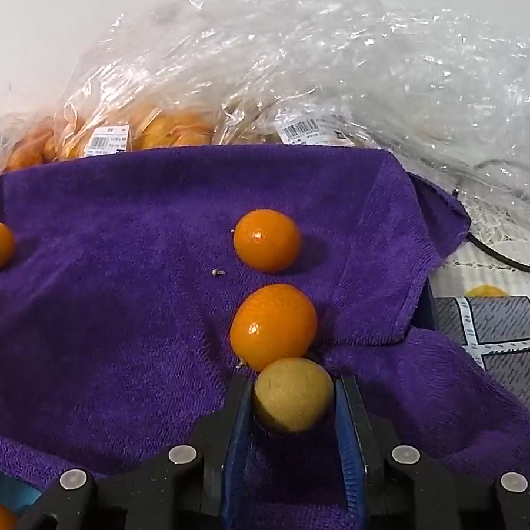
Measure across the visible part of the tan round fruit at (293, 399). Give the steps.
Actual span ≈ 2.4 cm
Endpoints: (293, 357), (293, 433)
Span in the image = 433 − 357 = 76 px
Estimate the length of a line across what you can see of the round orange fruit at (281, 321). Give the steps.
Actual span ≈ 3.4 cm
Endpoints: (230, 340), (314, 310)
Span in the image = √((314 − 230)² + (340 − 310)²) = 89 px
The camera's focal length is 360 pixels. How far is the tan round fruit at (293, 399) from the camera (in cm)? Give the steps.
Distance = focal length × actual span / span in the image = 360 × 2.4 / 76 = 11.4 cm
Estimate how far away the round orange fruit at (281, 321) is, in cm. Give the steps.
Distance = focal length × actual span / span in the image = 360 × 3.4 / 89 = 13.8 cm
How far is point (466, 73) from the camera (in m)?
0.223
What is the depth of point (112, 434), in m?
0.125
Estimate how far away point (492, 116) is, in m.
0.242
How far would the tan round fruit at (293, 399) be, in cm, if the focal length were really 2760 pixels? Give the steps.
Distance = focal length × actual span / span in the image = 2760 × 2.4 / 76 = 87.2 cm
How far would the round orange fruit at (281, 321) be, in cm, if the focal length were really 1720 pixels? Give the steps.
Distance = focal length × actual span / span in the image = 1720 × 3.4 / 89 = 65.7 cm
